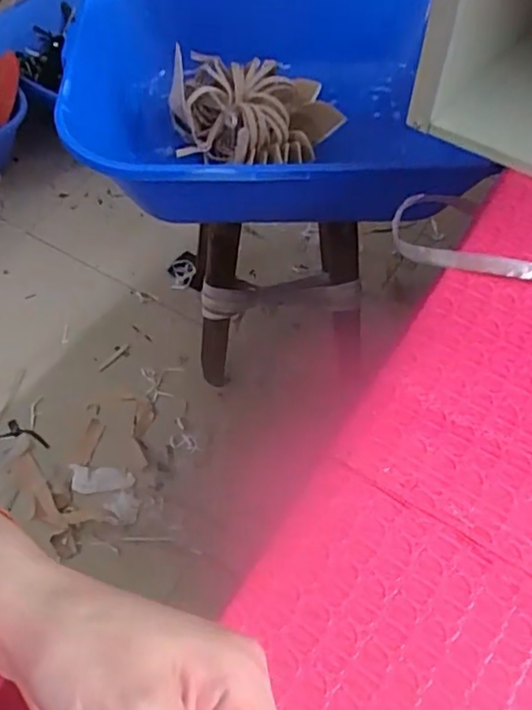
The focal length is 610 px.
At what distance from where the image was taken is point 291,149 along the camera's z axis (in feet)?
2.93

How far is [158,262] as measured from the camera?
58.75 inches

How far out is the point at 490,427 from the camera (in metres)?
0.35

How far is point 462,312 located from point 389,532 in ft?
0.52

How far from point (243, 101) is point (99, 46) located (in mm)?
320

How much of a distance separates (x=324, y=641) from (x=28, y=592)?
0.511ft

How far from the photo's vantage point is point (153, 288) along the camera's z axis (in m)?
1.46

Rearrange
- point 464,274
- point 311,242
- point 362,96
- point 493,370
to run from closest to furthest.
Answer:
1. point 493,370
2. point 464,274
3. point 362,96
4. point 311,242

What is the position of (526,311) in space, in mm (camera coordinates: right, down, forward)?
(168, -27, 407)

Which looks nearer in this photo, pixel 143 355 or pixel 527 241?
pixel 527 241

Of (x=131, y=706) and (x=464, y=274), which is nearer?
(x=131, y=706)

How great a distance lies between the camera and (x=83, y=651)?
0.17 meters

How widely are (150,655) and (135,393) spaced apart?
1.13 m

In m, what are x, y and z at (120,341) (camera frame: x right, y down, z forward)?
(-0.323, -0.028, 1.354)

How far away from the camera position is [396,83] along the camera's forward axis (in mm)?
1067

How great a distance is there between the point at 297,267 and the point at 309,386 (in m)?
0.40

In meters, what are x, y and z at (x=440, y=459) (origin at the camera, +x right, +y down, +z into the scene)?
(0.096, 0.059, 0.342)

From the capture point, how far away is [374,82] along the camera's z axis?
43.74 inches

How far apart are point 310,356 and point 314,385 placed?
6.2 cm

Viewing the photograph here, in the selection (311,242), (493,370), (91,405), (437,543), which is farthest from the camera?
(311,242)

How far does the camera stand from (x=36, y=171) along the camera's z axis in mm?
1689

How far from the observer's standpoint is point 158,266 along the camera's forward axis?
148.3 centimetres

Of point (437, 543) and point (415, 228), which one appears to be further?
point (415, 228)
